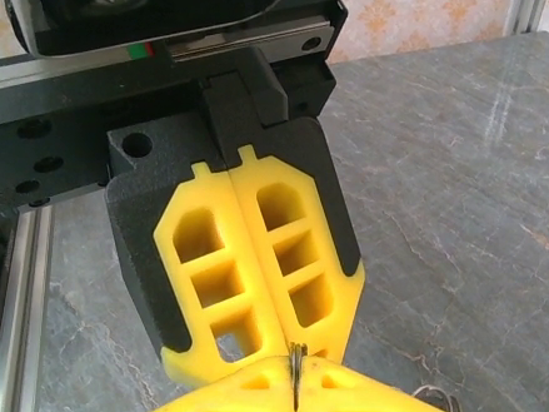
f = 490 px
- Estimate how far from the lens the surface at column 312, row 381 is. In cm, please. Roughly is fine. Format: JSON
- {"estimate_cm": 8}
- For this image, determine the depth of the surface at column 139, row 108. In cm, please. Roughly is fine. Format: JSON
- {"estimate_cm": 11}
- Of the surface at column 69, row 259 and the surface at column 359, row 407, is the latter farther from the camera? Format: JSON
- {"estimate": false}
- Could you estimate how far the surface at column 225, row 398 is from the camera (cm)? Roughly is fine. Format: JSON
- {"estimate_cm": 8}
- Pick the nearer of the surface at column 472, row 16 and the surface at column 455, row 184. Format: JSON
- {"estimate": "surface at column 455, row 184"}
